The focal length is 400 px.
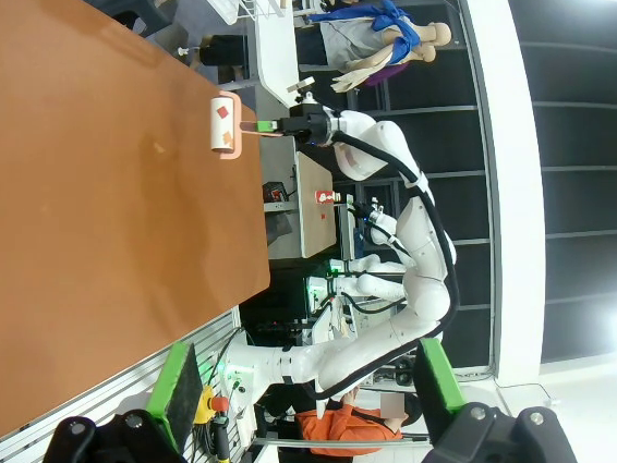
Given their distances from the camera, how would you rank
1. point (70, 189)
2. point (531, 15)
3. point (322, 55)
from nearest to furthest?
point (70, 189) → point (322, 55) → point (531, 15)

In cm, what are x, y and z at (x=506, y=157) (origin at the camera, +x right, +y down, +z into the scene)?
(207.3, -78.4, 374.7)

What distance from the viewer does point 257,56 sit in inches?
54.65

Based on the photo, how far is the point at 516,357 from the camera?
12.533ft

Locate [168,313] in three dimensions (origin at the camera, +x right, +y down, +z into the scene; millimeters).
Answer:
(-263, 153, 701)

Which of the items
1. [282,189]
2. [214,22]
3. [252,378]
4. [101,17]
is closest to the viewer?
[101,17]

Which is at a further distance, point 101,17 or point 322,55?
point 322,55

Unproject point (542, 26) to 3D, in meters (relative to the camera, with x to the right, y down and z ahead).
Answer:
(2.712, -2.387, 3.582)

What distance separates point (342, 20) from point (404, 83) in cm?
162.4

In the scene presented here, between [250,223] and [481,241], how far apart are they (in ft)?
11.805

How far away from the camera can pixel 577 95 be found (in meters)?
3.581

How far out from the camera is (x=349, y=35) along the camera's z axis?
273.3 centimetres

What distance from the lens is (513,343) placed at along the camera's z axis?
3.823 m

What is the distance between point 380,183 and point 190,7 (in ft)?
8.910

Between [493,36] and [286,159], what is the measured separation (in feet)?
10.217

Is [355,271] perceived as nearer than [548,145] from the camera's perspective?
Yes

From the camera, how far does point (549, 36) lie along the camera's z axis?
11.733 feet

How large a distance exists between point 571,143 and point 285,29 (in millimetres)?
3566

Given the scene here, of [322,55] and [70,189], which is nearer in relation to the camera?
[70,189]

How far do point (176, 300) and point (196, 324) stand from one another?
96 mm

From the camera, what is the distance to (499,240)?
387.3 centimetres

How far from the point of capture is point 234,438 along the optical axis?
1.065 meters

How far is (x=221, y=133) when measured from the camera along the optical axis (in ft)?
2.395
